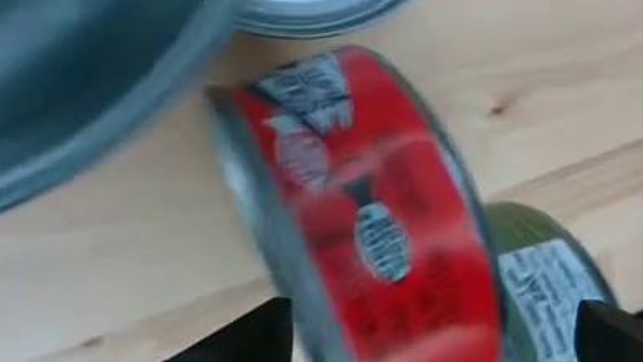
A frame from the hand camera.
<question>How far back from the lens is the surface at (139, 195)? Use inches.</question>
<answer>5.9in</answer>
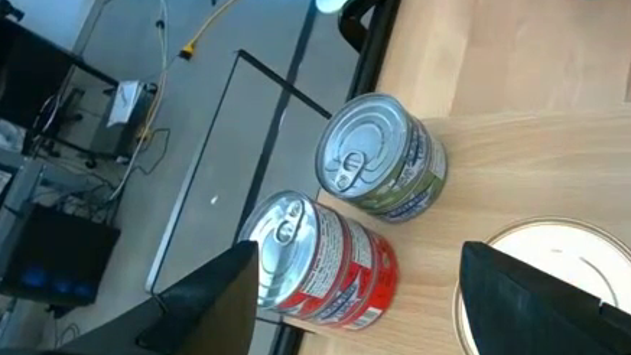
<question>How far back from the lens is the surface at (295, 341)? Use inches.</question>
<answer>17.7in</answer>
